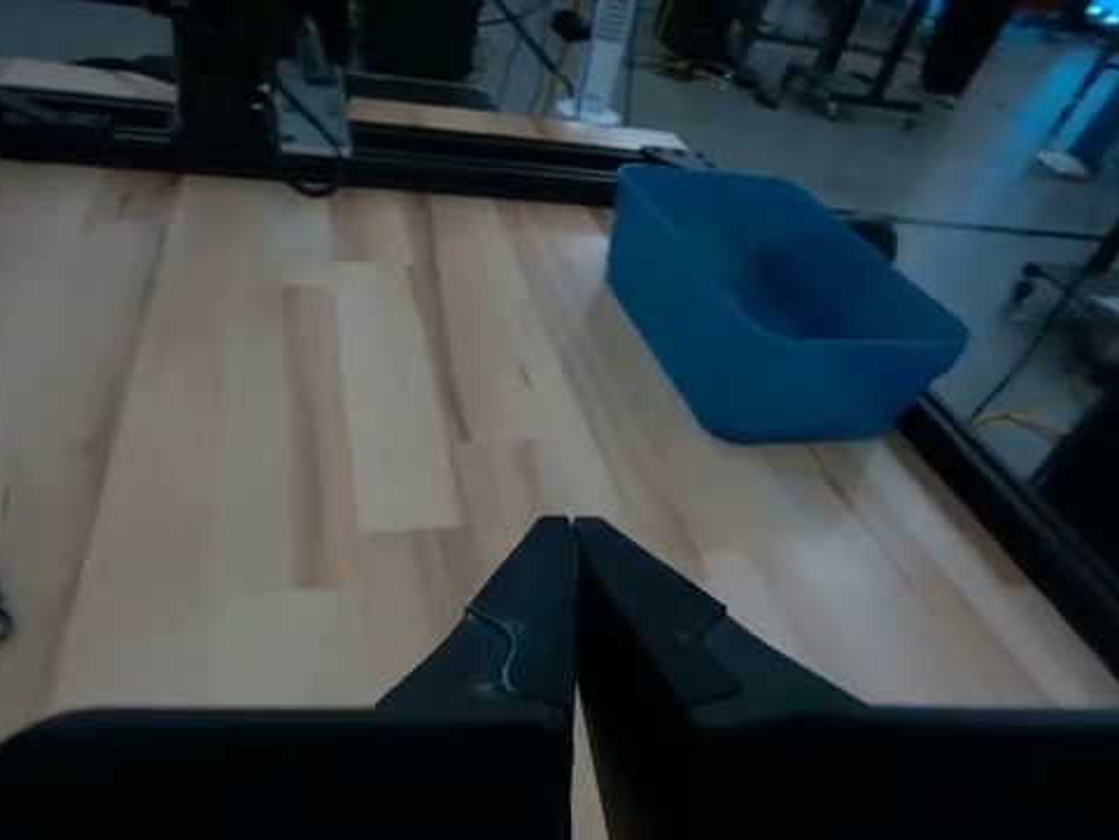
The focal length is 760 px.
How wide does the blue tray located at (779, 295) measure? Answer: 7.6 in
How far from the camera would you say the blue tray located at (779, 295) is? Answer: 19.1 in
